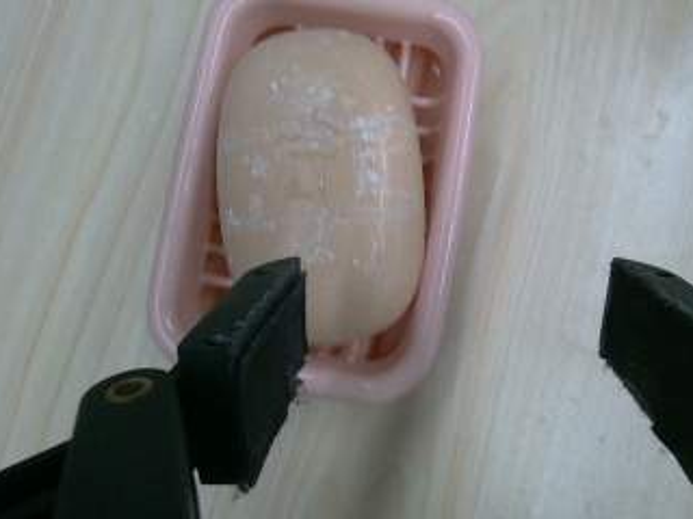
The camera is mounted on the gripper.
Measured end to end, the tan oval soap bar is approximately 0.09 m.
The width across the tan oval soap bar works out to 0.05 m.
